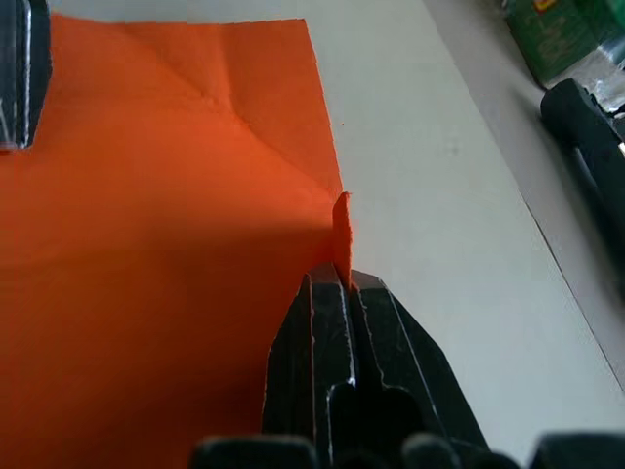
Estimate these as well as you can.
Prompt: Find the depth of the point at x=362, y=289. Measure in mm. A rough figure will do. Spell it out.
Response: Seventy-five millimetres.

Prompt: What is the distance between the camera and the point at x=117, y=19? Measure in mm. A rough figure will do. Spell it out.
Response: One hundred thirty-three millimetres.

Prompt: What's the straight distance from the point at x=431, y=145 over to the point at x=117, y=19? Measure in mm. A rough figure will do. Spell it out.
Response: One hundred fifty-one millimetres.

Prompt: From the camera, how far is the point at x=314, y=278? Measure in mm. A rough figure will do. Spell it out.
Response: Seventy-eight millimetres.

Prompt: What's the depth of the point at x=132, y=231 in this frame? Measure in mm. A rough figure will do. Spell it out.
Response: One hundred six millimetres.

